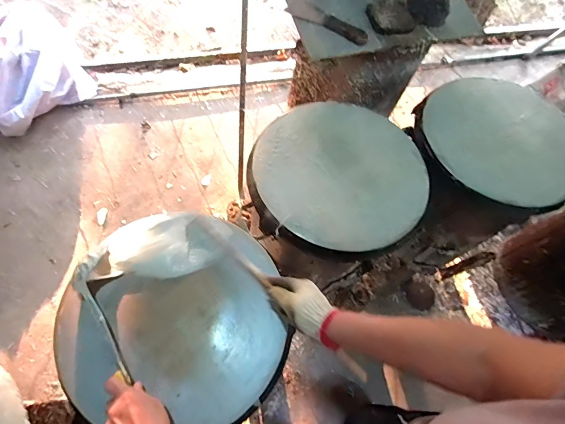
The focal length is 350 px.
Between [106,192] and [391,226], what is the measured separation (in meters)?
1.388

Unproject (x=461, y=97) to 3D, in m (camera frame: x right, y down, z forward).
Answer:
(0.465, -0.298, 0.948)

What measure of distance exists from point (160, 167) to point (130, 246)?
115.7 cm

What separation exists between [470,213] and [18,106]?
1.897 metres

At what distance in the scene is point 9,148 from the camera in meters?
1.687

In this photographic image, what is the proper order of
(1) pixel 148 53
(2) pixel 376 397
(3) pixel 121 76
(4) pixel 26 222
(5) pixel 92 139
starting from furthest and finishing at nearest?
(1) pixel 148 53, (3) pixel 121 76, (5) pixel 92 139, (4) pixel 26 222, (2) pixel 376 397

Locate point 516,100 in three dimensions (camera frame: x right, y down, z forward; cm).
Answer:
(62.1, -29.7, 97.3)

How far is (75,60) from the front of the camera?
6.310ft

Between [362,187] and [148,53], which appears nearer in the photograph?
[362,187]

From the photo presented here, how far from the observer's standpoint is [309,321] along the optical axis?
0.538 m

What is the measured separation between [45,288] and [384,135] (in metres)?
1.441

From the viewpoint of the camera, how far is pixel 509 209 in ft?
2.863

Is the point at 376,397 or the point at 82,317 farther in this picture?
the point at 376,397

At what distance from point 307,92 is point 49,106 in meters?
1.428

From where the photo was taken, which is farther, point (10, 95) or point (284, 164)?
point (10, 95)

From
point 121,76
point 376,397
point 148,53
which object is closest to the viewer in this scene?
point 376,397

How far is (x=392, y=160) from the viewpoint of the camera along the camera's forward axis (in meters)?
0.826

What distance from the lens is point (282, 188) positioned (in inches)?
29.89

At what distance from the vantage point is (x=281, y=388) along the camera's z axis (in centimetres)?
135.7

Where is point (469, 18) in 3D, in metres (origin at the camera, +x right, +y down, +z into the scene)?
(0.498, -0.517, 0.973)

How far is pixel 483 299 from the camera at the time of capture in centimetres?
164.4

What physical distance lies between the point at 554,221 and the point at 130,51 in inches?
92.83

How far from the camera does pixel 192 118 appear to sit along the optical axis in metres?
1.885
